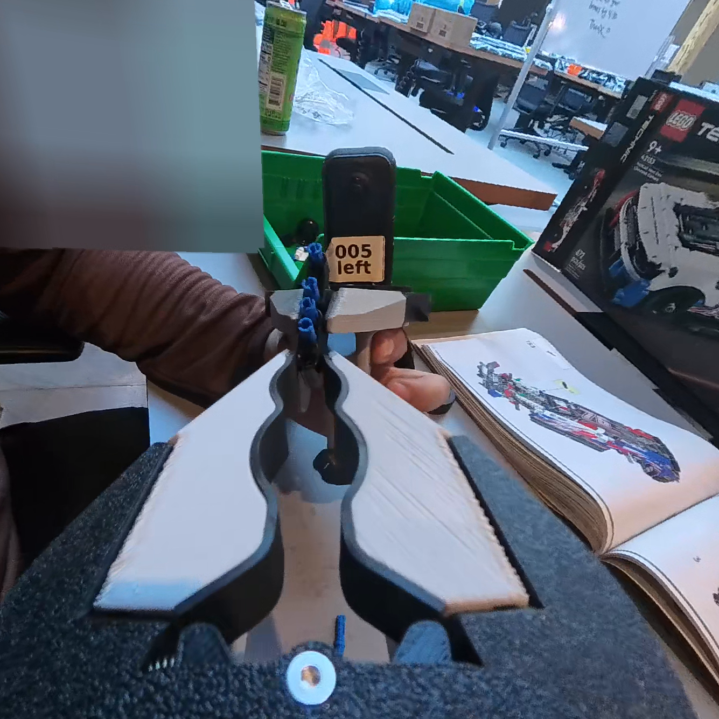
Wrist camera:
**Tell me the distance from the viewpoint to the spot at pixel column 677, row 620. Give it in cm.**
The depth is 30.2 cm.

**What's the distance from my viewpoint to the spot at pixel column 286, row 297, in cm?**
I'd estimate 18.0 cm.

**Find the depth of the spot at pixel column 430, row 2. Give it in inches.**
132.0 in.

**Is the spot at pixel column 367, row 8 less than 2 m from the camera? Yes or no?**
no

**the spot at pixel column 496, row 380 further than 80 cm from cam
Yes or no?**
no

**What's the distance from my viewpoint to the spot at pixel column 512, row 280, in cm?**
71.5 cm from the camera.

